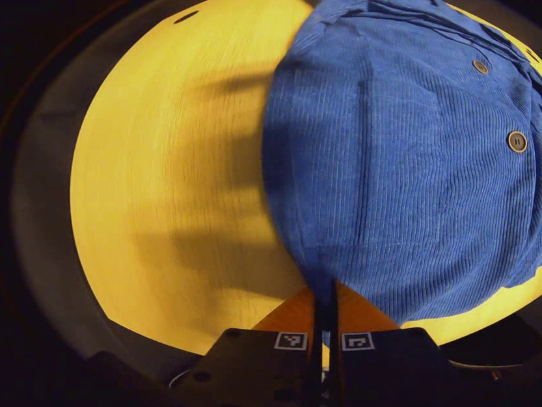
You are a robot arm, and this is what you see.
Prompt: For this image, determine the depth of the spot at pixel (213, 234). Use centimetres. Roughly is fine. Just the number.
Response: 17

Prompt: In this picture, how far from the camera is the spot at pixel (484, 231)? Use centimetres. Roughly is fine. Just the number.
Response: 10

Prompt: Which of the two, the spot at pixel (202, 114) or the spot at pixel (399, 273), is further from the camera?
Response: spot at pixel (202, 114)

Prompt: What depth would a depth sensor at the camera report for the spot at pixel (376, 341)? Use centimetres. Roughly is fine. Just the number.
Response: 6

